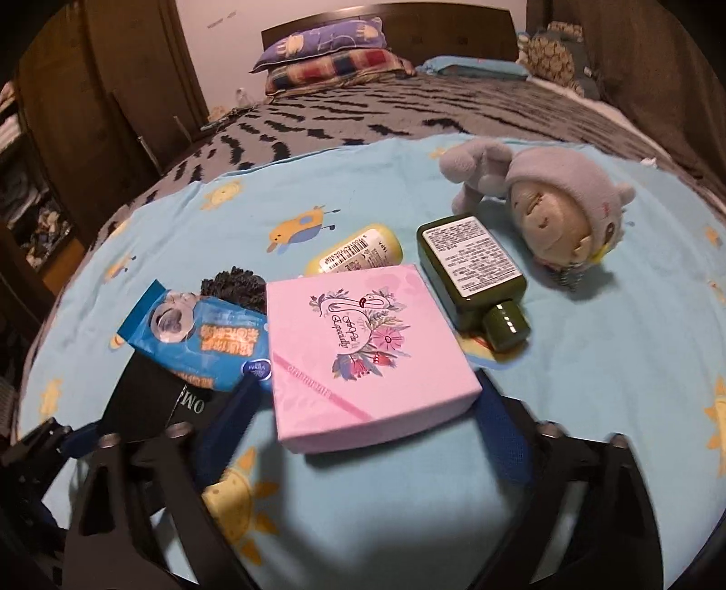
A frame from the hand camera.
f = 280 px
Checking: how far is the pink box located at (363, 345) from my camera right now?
10.5 centimetres.
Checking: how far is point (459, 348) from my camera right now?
10.6 centimetres.
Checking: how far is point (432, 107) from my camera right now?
47.0 centimetres.
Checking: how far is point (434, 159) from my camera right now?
26.0 centimetres.
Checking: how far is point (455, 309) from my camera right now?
12.7 centimetres.
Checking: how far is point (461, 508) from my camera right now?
8.0 centimetres.
